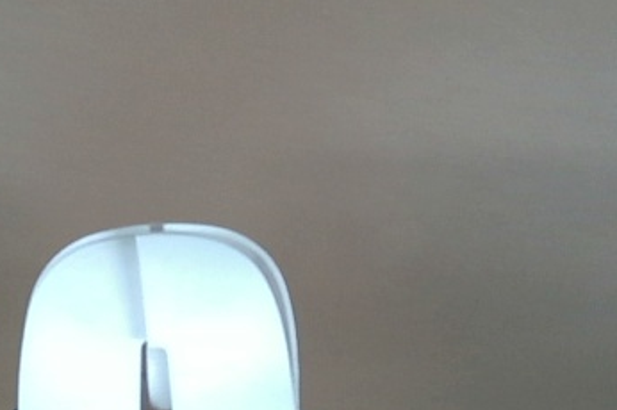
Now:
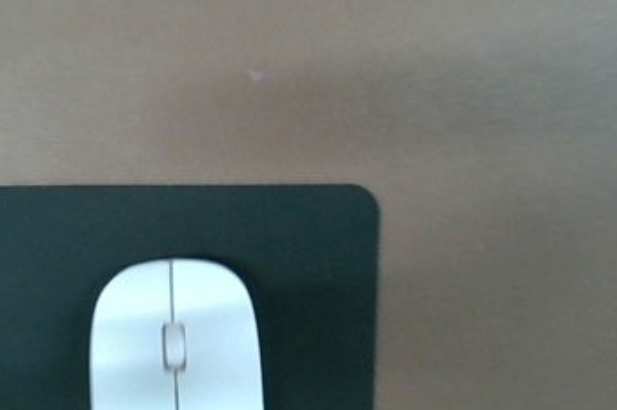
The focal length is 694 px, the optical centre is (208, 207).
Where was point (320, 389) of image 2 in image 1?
out of view
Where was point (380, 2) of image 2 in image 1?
out of view
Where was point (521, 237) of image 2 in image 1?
out of view
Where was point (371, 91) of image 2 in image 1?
out of view
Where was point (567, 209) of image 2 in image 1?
[16, 171]
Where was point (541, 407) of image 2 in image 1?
out of view
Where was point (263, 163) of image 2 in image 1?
out of view
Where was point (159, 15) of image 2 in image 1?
out of view
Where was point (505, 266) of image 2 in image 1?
out of view
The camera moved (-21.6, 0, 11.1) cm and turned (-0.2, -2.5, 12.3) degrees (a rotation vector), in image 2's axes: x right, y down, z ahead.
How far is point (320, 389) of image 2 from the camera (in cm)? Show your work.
Same point in image 1: out of view, so can't triangulate
Depth ~ 25.5 cm
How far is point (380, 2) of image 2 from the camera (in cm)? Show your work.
Same point in image 1: out of view, so can't triangulate
Depth ~ 24.1 cm
